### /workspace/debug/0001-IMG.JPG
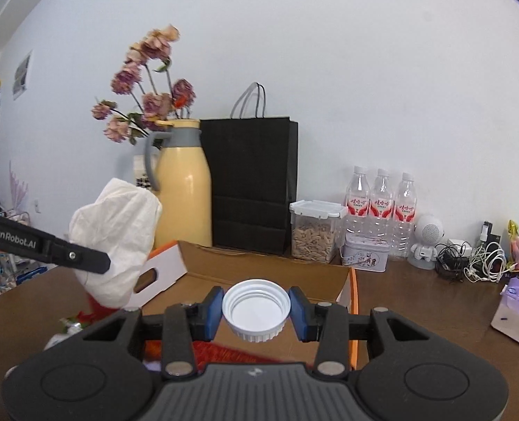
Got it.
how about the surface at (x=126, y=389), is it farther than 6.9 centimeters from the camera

No

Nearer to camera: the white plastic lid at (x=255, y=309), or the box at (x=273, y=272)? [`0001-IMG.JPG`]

The white plastic lid

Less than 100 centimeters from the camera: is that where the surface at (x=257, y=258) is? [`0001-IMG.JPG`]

Yes

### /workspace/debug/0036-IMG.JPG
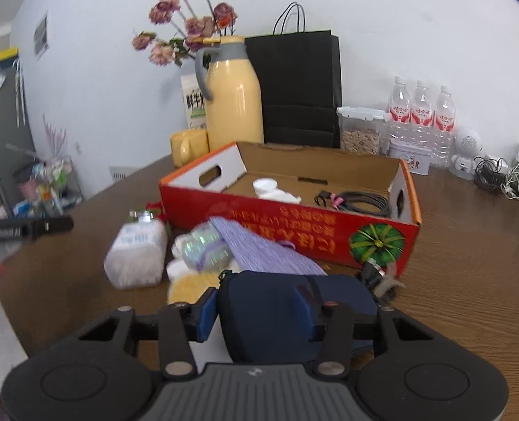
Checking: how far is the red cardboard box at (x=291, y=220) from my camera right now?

27.6 centimeters

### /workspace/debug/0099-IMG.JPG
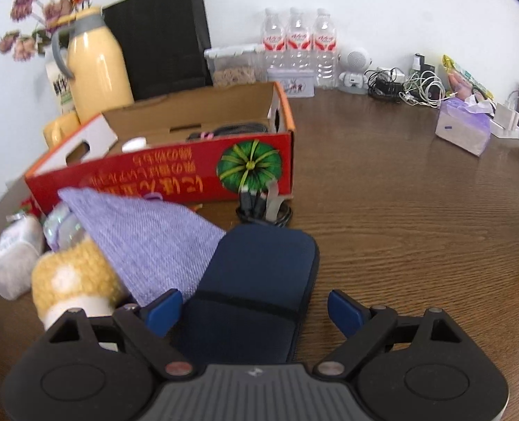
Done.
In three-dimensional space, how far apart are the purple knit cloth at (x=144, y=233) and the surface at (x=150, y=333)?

11.5 centimeters

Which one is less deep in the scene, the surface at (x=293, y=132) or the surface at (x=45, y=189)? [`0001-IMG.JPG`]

The surface at (x=293, y=132)

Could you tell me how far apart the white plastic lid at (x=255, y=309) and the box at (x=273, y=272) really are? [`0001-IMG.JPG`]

31.0 centimeters

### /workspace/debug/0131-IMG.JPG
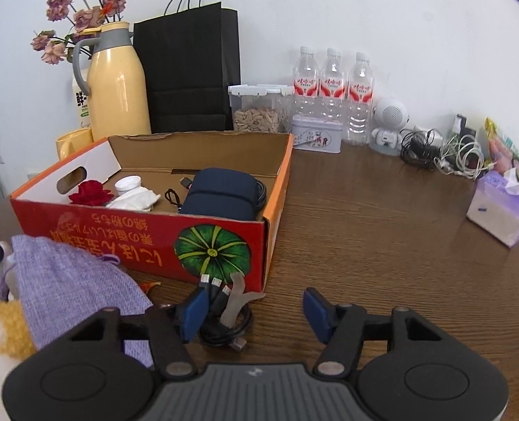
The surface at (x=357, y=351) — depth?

6.1 centimeters

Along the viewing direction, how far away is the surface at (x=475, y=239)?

26.1 centimeters

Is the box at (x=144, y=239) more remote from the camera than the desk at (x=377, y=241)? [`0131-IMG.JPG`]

No

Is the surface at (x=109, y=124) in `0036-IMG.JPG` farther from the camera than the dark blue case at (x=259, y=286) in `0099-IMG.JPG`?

Yes

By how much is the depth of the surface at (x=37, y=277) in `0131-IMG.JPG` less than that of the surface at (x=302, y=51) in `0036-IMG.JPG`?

41.8 centimeters

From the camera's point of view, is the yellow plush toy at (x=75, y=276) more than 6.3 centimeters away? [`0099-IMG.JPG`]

Yes

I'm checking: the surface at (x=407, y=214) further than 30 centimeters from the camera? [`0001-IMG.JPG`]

Yes

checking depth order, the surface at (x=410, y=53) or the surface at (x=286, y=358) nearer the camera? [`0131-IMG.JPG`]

The surface at (x=286, y=358)

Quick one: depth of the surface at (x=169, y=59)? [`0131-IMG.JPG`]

50.1 centimeters

